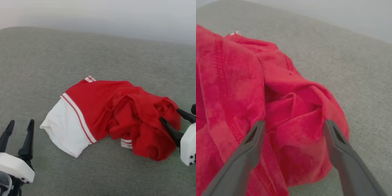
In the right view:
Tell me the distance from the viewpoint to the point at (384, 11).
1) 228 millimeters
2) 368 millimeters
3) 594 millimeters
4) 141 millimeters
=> 2
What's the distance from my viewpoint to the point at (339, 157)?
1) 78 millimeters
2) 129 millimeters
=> 1
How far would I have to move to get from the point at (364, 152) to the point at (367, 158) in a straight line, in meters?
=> 0.007 meters.
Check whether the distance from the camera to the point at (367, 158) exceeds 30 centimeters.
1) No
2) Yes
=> 1
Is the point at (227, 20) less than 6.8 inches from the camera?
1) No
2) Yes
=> 1
